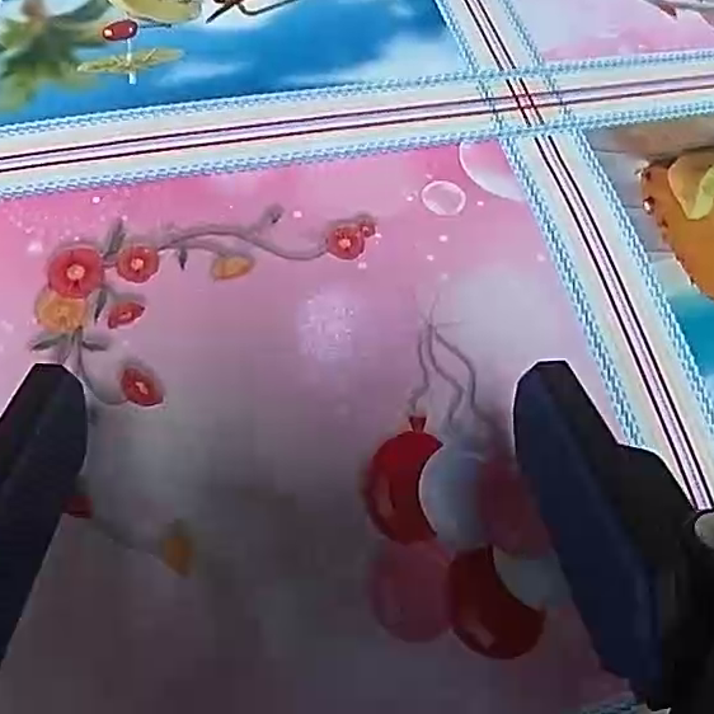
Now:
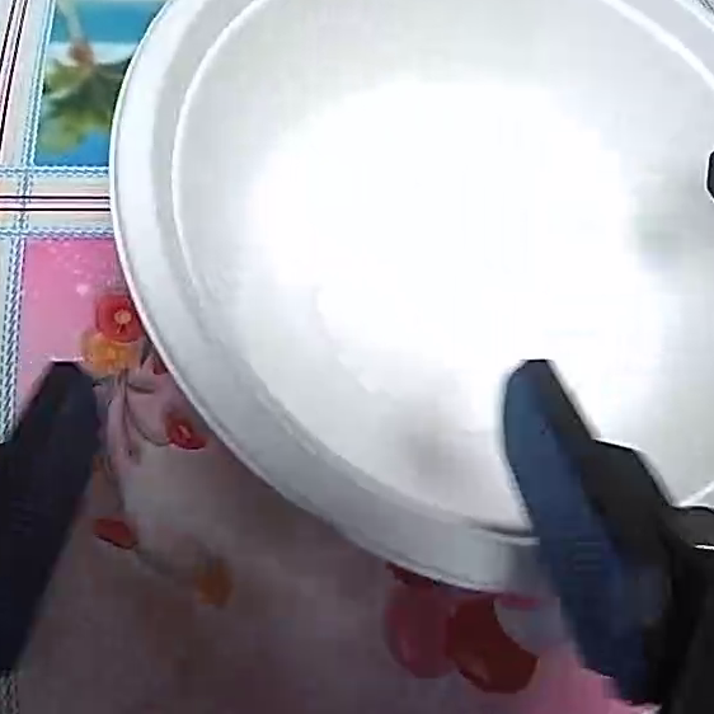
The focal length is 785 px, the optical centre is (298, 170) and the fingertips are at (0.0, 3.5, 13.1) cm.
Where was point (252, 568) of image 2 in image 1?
[217, 530]
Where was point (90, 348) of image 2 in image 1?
[44, 309]
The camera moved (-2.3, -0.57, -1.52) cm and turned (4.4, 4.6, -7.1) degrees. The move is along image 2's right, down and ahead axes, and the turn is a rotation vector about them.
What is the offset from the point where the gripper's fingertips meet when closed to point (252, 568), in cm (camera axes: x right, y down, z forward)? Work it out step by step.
Same point in image 1: (217, 530)
Lens distortion: noticeable, but triangulation still works here
With the camera's turn undone = (217, 530) rotated by (-4.4, -4.6, 7.1) degrees = (98, 594)
Disparity in x = 98 - 252 = -154 px
Pixels from centre = 98 - 298 = -200 px
Depth = (focal length × move right - pixels from centre × move ahead) / disparity = (785 × (-2.3) - (-200) × (-1.52)) / (-154) = (-1805.5 - 304) / (-154) = -2109.5 / (-154) = 13.7 cm
Right of the camera ≈ -0.9 cm
Down from the camera ≈ 7.7 cm
Offset = (right, down, depth) - fingertips = (-0.9, 7.7, 13.7) - (0.0, 3.5, 13.1) = (-0.9, 4.2, 0.6) cm
If I closed now, would that point be between the fingertips? no
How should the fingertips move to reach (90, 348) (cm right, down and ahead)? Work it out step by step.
Same point in image 1: (44, 309)
Lens distortion: small
With the camera's turn undone = (44, 309) rotated by (-4.4, -4.6, 7.1) degrees = (-52, 339)
Disparity in x = -52 - 90 = -142 px
Pixels from centre = -52 - 298 = -350 px
Depth = (focal length × move right - pixels from centre × move ahead) / disparity = (785 × (-2.3) - (-350) × (-1.52)) / (-142) = (-1805.5 - 532) / (-142) = -2337.5 / (-142) = 16.5 cm
Right of the camera ≈ -4.6 cm
Down from the camera ≈ 3.9 cm
Offset = (right, down, depth) - fingertips = (-4.6, 3.9, 16.5) - (0.0, 3.5, 13.1) = (-4.6, 0.4, 3.4) cm
If I closed now, would that point be between the fingertips? no
